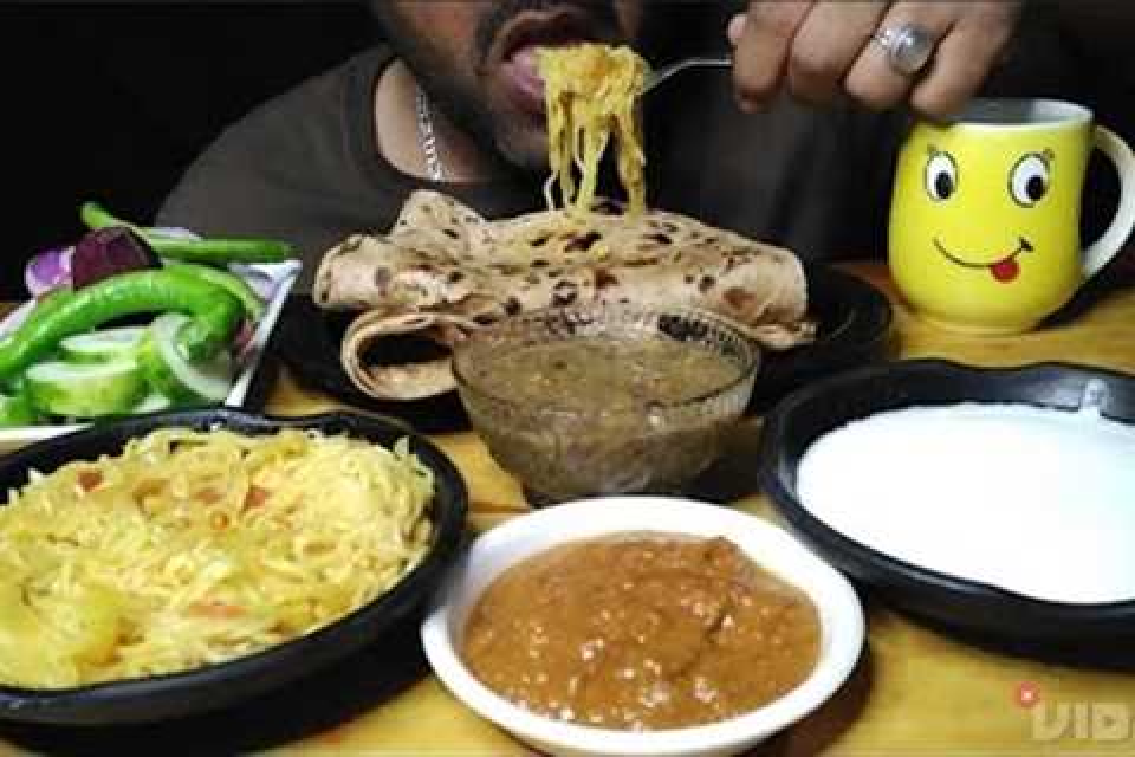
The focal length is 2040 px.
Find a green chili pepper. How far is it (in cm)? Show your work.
Pixel: (195, 244)
Endpoints: (83, 221), (294, 256)
Apparent size = sqrt((294 - 83)^2 + (256 - 221)^2) = 214 px
True size: about 9.9 cm
Depth = focal length * true size / apparent size = 2040 * 9.9 / 214 = 94.4 cm
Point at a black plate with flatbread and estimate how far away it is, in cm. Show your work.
Pixel: (779, 374)
Endpoints: (292, 370), (887, 332)
Apparent size = sqrt((887 - 292)^2 + (370 - 332)^2) = 596 px
True size: about 25.0 cm
Depth = focal length * true size / apparent size = 2040 * 25.0 / 596 = 85.6 cm
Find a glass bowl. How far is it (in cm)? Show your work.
Pixel: (606, 396)
Endpoints: (464, 403), (750, 389)
Apparent size = sqrt((750 - 464)^2 + (403 - 389)^2) = 286 px
True size: about 10.5 cm
Depth = focal length * true size / apparent size = 2040 * 10.5 / 286 = 74.9 cm
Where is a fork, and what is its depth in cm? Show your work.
Pixel: (682, 67)
Endpoints: (639, 91), (731, 57)
Apparent size = sqrt((731 - 639)^2 + (91 - 57)^2) = 98 px
True size: about 4.6 cm
Depth = focal length * true size / apparent size = 2040 * 4.6 / 98 = 95.8 cm
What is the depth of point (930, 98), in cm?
86.9
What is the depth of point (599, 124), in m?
0.96
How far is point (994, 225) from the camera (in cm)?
86.7
